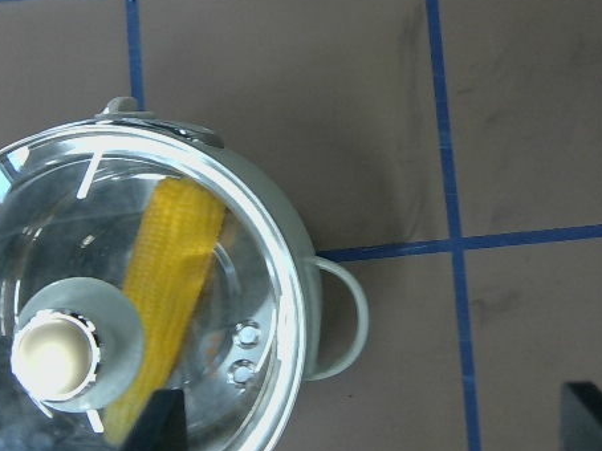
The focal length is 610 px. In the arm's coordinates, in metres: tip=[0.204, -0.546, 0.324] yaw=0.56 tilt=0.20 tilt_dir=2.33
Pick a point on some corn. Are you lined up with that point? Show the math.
Corn: at (182, 218)
Going straight down, the gripper lands at: (359, 299)
Offset right in the image ≈ -0.112 m
Offset up in the image ≈ 0.053 m
Image right, in the arm's axes = (cos(yaw), sin(yaw)) = (cos(0.56), sin(0.56)) = (0.847, 0.531)
Image up, in the arm's axes = (-sin(yaw), cos(yaw)) = (-0.531, 0.847)
Move = offset right × image right + offset up × image up = -0.112 × (0.847, 0.531) + 0.053 × (-0.531, 0.847) = (-0.123, -0.015) m
New position = tip + move = (0.204, -0.546) + (-0.123, -0.015) = (0.081, -0.561) m
Distance to move = √((-0.123)² + (-0.015)²) = 0.124 m
Lined up (within 0.02 m)? 0.124 ≥ 0.02, so no
